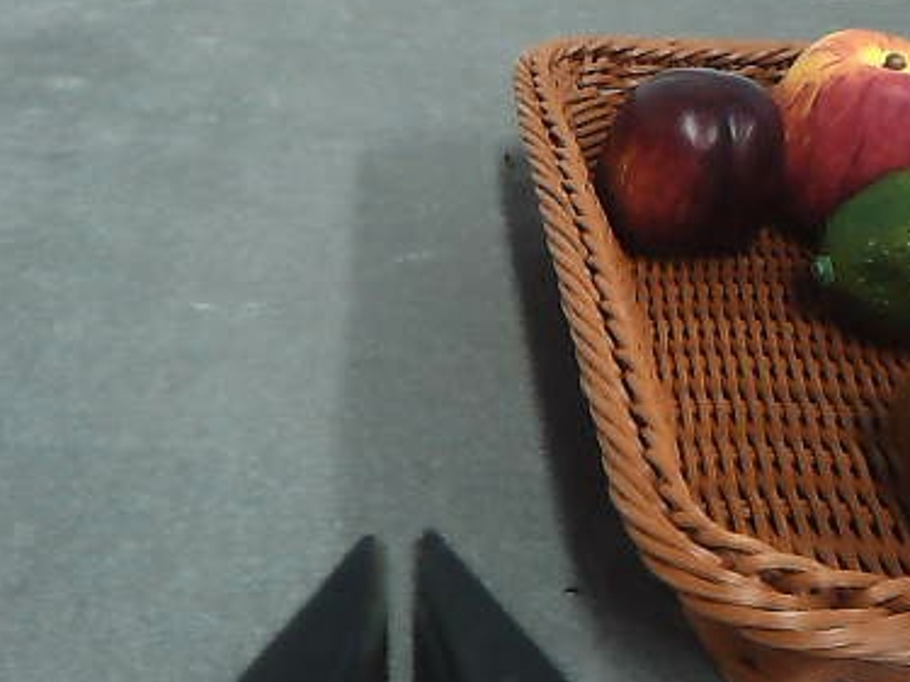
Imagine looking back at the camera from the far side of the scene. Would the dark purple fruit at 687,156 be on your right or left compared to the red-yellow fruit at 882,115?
right
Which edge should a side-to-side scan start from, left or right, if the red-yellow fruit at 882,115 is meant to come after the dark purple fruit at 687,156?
left
